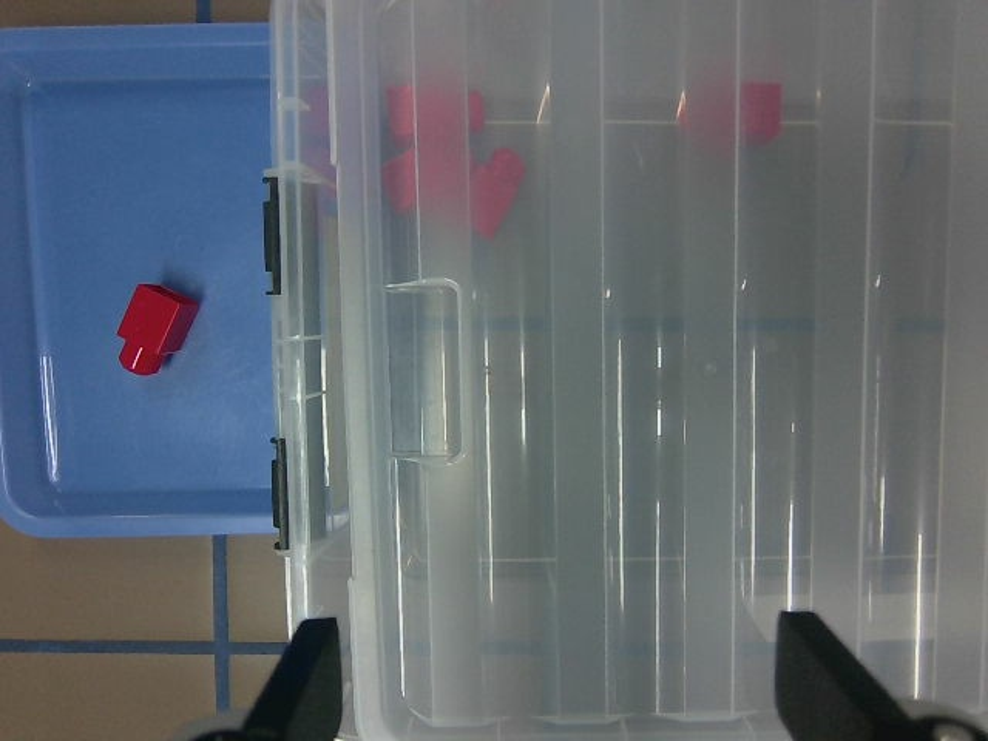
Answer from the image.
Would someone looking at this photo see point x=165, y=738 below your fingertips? Yes.
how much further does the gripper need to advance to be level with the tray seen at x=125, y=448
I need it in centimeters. Looks like 33.2 centimeters.
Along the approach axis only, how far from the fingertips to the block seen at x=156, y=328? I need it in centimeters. 30.9 centimeters along the approach axis.
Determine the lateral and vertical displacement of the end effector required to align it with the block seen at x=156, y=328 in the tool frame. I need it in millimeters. It's 236 millimeters left and 52 millimeters up.
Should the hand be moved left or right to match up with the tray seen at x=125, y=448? Left, as far as I can tell.
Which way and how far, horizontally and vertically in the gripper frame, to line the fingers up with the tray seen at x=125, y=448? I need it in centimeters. Move 27.3 centimeters left and 3.2 centimeters down.
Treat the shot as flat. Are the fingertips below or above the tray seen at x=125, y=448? In the shot, the fingertips are below the tray seen at x=125, y=448.
